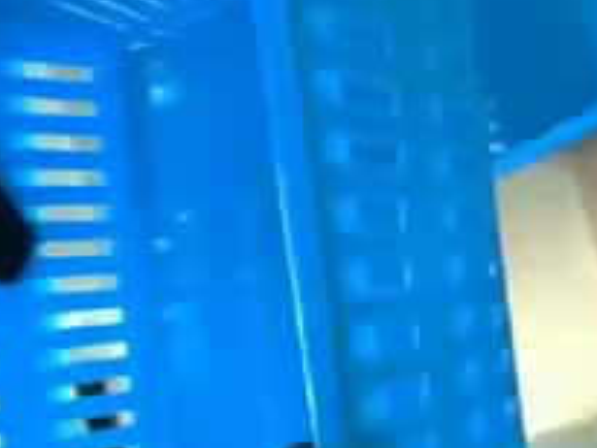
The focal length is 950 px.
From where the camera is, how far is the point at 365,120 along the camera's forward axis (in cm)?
11.0

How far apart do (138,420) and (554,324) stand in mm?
134

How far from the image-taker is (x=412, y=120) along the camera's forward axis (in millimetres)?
120

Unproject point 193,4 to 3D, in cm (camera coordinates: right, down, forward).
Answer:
(-2.0, -4.4, 20.4)

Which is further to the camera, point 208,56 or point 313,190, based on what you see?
point 208,56

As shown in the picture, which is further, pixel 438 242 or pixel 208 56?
pixel 208 56

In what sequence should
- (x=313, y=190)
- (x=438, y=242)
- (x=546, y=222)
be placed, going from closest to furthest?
(x=313, y=190) → (x=438, y=242) → (x=546, y=222)

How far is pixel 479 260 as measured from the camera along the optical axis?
0.425 ft

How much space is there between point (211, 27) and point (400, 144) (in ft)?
0.336

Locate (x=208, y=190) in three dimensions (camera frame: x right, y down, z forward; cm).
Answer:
(-1.8, -0.7, 20.8)

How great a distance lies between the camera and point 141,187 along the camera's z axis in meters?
0.215

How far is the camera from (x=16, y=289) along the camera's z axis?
0.200 metres

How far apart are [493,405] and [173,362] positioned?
9.9 cm

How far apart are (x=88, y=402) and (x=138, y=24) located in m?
0.080

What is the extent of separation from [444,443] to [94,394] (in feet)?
0.354

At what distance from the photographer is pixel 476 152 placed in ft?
0.444

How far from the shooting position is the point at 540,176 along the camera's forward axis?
0.915ft

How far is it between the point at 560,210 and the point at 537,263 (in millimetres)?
19

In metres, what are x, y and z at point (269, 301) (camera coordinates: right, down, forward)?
(-0.005, 0.016, 0.199)

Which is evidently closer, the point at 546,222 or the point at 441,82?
the point at 441,82

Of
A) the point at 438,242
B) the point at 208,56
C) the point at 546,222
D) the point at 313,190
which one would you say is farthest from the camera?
the point at 546,222

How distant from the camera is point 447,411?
114 mm

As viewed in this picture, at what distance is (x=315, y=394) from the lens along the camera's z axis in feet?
0.317
